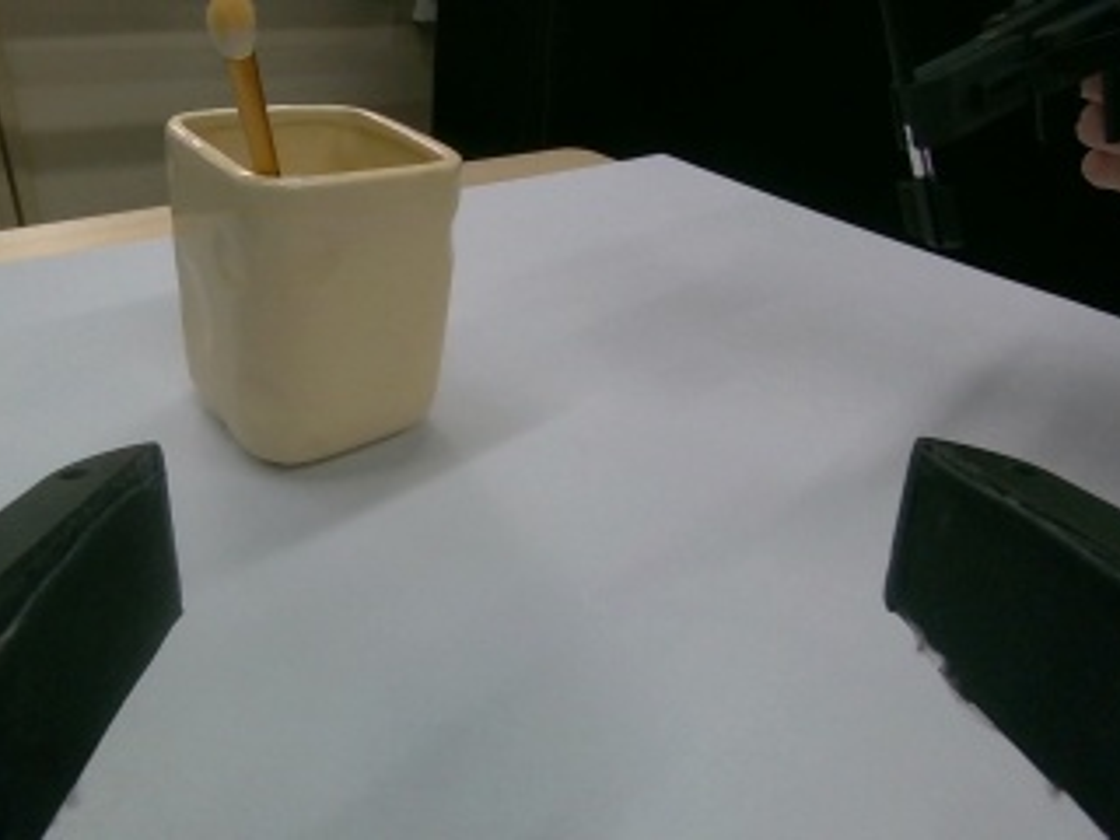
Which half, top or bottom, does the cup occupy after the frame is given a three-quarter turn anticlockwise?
top
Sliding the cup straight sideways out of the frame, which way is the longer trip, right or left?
right
